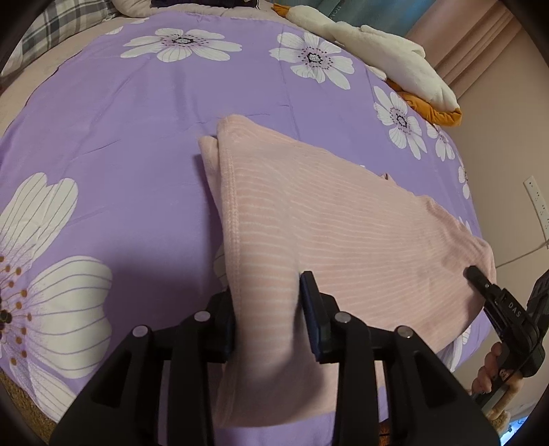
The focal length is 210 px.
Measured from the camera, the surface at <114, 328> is 0.085 m away.
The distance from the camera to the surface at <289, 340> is 0.087 m.
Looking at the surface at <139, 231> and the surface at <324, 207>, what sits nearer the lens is the surface at <139, 231>.
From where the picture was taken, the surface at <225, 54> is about 0.297 m away.
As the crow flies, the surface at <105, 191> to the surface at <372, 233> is 0.242 m.
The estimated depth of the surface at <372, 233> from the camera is 0.200 m.
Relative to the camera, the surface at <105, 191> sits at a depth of 0.118 m.
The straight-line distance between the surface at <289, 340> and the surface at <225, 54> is 0.446 m.
